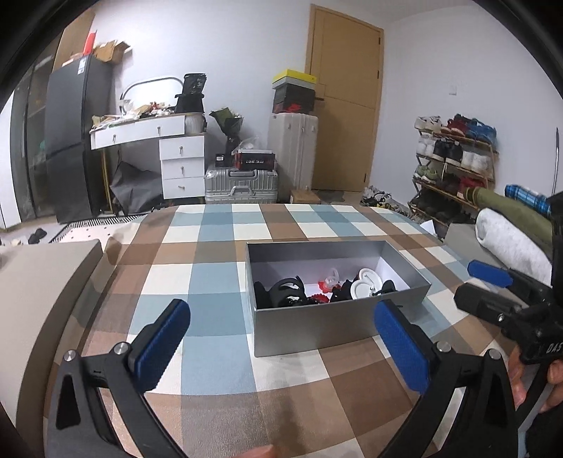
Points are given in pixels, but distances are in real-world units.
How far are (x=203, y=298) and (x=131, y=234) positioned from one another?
8.96 inches

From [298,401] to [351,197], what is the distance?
2.219m

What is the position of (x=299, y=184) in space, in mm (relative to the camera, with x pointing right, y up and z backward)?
(134, 434, -1627)

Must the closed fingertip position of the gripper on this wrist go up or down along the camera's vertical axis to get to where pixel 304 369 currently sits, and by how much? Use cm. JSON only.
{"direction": "down", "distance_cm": 7.9}

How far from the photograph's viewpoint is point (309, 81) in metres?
1.353

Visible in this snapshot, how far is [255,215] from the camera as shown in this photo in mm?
455

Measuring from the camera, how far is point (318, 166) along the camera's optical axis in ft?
6.953

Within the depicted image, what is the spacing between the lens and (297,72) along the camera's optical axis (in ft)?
4.215

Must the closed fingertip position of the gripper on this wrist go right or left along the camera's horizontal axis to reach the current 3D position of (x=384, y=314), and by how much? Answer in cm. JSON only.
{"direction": "right", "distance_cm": 5.1}

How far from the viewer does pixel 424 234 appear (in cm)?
46.7

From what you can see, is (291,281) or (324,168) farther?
(324,168)

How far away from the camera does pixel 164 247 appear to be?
316 millimetres

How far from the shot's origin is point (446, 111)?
3.837 ft

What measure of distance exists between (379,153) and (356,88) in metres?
0.766

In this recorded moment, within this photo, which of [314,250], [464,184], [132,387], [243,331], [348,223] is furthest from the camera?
[464,184]

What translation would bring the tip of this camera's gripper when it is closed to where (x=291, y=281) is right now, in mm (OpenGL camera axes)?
(9, -3, -69)

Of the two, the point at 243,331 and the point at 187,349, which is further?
the point at 243,331

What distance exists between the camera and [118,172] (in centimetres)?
138.1

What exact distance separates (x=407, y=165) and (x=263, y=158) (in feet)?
4.639

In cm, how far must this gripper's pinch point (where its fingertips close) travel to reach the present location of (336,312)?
5.9

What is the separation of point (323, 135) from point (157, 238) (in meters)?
2.045

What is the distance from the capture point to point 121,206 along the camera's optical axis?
135.2 centimetres

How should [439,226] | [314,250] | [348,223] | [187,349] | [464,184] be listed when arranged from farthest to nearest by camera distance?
[439,226] > [464,184] > [348,223] > [314,250] > [187,349]

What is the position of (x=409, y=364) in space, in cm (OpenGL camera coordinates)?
(4.9, -4.8, -6.3)

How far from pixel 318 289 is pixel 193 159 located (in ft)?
4.789

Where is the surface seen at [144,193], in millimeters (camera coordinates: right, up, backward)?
(-1068, 368, -1412)

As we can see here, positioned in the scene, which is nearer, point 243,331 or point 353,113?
point 243,331
